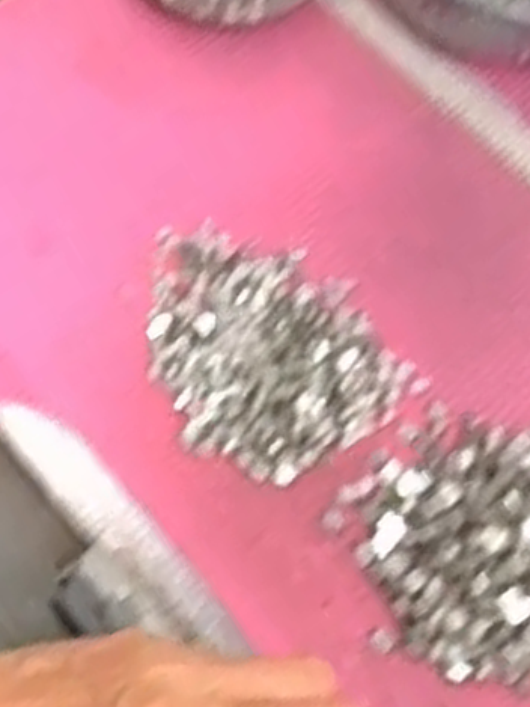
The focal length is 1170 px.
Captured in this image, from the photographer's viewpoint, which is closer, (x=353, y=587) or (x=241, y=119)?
(x=353, y=587)

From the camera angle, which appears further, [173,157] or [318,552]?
[173,157]

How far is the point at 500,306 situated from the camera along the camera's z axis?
447 mm

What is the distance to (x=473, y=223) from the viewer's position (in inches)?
17.99

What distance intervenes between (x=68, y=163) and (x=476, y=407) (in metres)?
0.174

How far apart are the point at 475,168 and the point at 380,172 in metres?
0.039

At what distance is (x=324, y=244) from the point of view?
44.0 cm

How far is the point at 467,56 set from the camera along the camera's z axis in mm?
488

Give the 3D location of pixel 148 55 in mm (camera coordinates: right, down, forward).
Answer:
(-46, -120, 463)

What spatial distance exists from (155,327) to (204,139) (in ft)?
0.269

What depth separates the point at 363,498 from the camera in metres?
0.403

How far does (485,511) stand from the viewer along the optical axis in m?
0.395

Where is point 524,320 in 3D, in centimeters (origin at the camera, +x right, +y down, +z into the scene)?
(9.4, -1.3, 44.7)

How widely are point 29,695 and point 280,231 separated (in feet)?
0.653

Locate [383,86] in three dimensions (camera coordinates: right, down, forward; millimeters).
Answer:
(47, -106, 468)

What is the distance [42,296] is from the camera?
417 mm

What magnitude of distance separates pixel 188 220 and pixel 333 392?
8.3 centimetres

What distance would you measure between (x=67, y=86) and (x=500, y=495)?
0.222 metres

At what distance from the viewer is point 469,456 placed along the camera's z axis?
1.352ft

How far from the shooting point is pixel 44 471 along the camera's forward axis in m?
0.394
